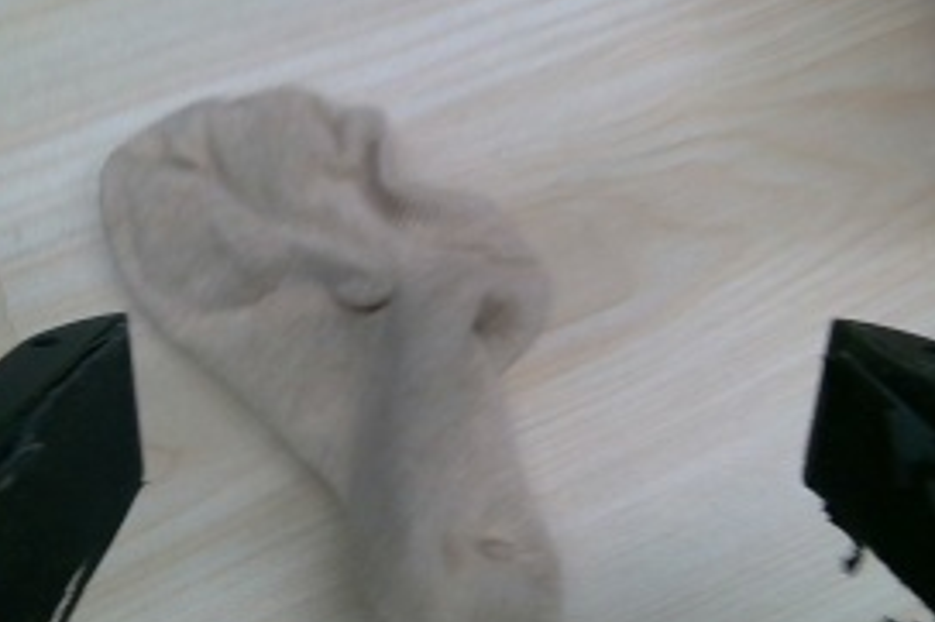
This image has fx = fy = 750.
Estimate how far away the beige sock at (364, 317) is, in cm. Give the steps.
Real size ≈ 14.1 cm
Edge pixels: (198, 104), (560, 567)
Apparent size = √((560 - 198)² + (567 - 104)²) = 588 px
Distance from the camera = focal length · real size / apparent size = 750 · 14.1 / 588 = 18.0 cm
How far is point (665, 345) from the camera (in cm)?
18.2
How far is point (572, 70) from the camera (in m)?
0.185
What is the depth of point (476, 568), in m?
0.176
